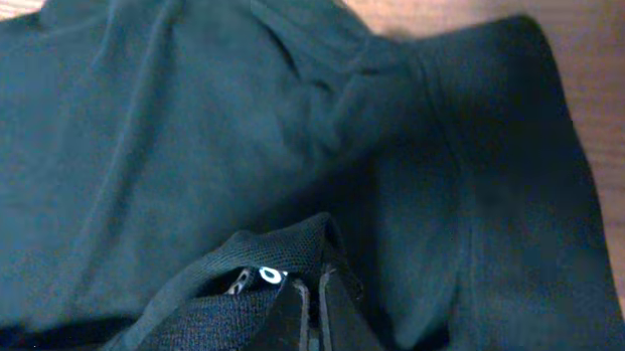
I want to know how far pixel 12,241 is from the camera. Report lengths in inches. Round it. Close to 9 inches.
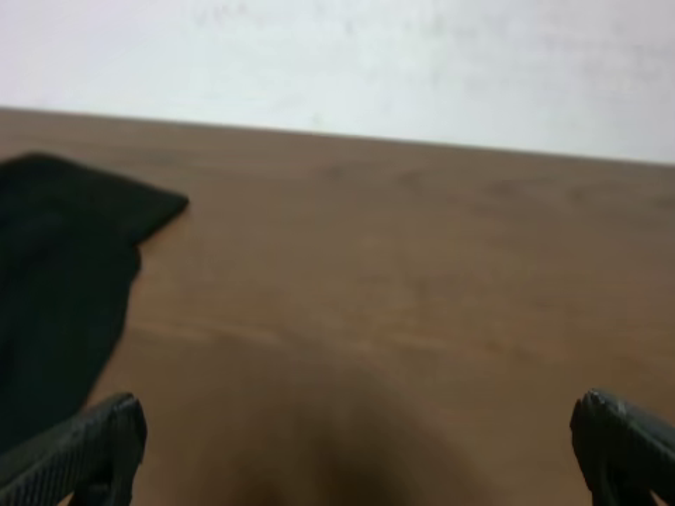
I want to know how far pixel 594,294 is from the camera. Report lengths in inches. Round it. Close to 16 inches.
